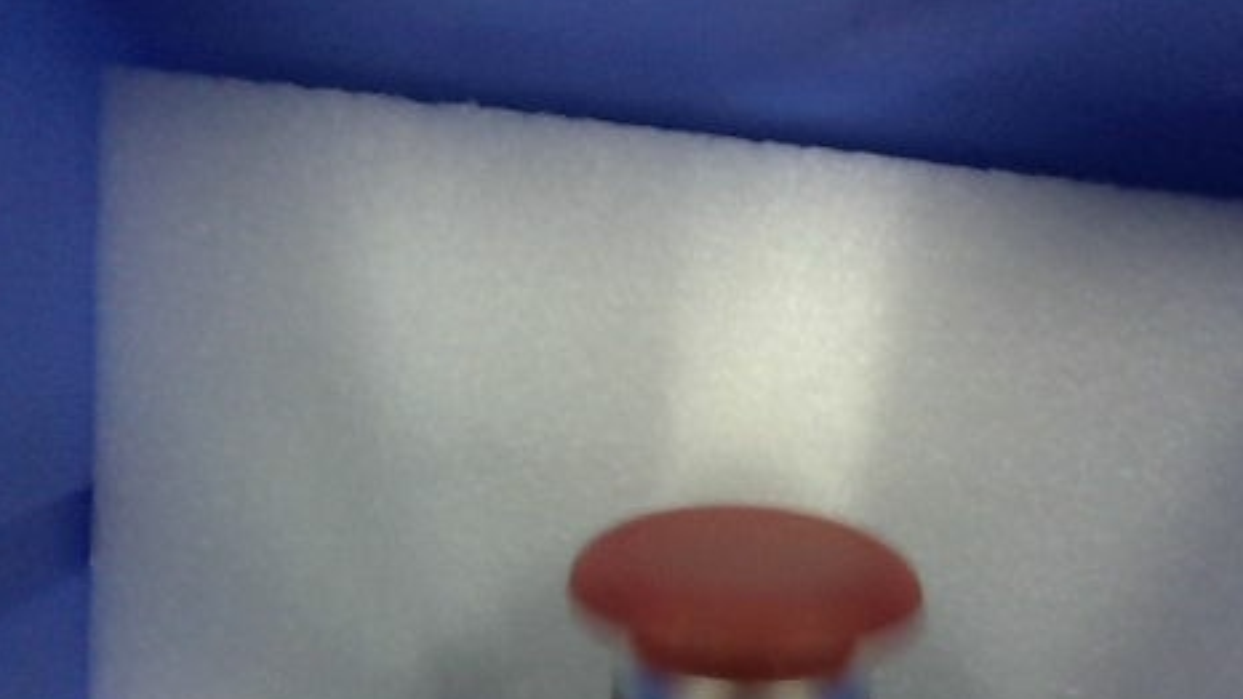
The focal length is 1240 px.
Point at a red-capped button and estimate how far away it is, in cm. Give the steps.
Pixel: (734, 593)
Edge pixels: (572, 593), (921, 593)
Apparent span = 921 - 572 = 349 px
Physical span ~ 4.4 cm
Depth = focal length * physical span / apparent span = 1240 * 4.4 / 349 = 15.6 cm
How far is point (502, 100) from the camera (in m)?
0.153
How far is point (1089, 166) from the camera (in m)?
0.153
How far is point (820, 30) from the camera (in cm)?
13.2
